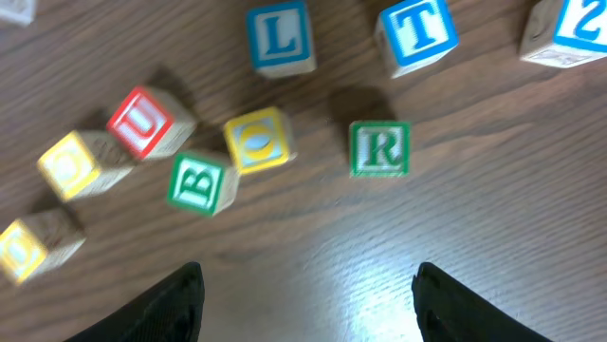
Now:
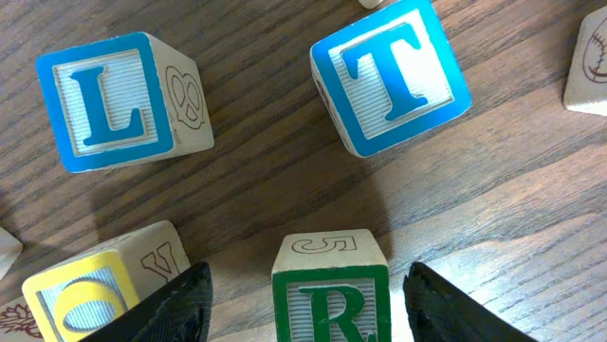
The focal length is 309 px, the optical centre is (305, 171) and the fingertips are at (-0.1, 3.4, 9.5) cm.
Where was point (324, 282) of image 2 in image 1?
[378, 128]
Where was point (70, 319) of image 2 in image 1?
[248, 143]
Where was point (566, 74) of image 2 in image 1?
[520, 39]
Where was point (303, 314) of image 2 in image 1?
[364, 146]
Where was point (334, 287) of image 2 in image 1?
[382, 131]
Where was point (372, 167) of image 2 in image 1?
[403, 87]
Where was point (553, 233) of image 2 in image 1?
[508, 133]
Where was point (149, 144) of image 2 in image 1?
[296, 55]
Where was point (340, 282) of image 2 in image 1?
[386, 128]
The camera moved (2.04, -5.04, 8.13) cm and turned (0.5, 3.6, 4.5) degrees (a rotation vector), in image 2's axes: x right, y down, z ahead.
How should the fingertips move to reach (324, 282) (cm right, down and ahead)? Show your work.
Match in image 1: (378, 128)
Lens distortion: small
With the camera's turn undone = (378, 128) rotated by (-0.5, -3.6, -4.5) degrees = (354, 126)
Parallax in y = 126 - 282 = -156 px
Pixels from centre = 126 - 171 = -45 px
Depth = (focal length * move down - pixels from centre * move ahead) / parallax = (309 * (-5.04) - (-45) * 8.13) / (-156) = (-1557.36 - (-365.85)) / (-156) = -1191.51 / (-156) = 7.6 cm
Right of the camera = (x - centre x) * depth / focal length = (324 - 305) * 7.6 / 309 = 0.5 cm
Down from the camera = (y - centre y) * depth / focal length = (282 - 171) * 7.6 / 309 = 2.7 cm
Offset = (right, down, depth) - fingertips = (0.5, 2.7, 7.6) - (-0.1, 3.4, 9.5) = (0.6, -0.7, -1.9) cm
Between the fingers? maybe
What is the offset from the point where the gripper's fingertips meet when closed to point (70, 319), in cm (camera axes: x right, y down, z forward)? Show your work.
Match in image 1: (248, 143)
Lens distortion: small
With the camera's turn undone = (248, 143) rotated by (-0.5, -3.6, -4.5) degrees = (226, 151)
Parallax in y = 151 - 319 = -168 px
Pixels from centre = 151 - 171 = -20 px
Depth = (focal length * move down - pixels from centre * move ahead) / parallax = (309 * (-5.04) - (-20) * 8.13) / (-168) = (-1557.36 - (-162.6)) / (-168) = -1394.76 / (-168) = 8.3 cm
Right of the camera = (x - centre x) * depth / focal length = (70 - 305) * 8.3 / 309 = -6.3 cm
Down from the camera = (y - centre y) * depth / focal length = (319 - 171) * 8.3 / 309 = 4.0 cm
Offset = (right, down, depth) - fingertips = (-6.3, 4.0, 8.3) - (-0.1, 3.4, 9.5) = (-6.2, 0.6, -1.2) cm
Between the fingers? no
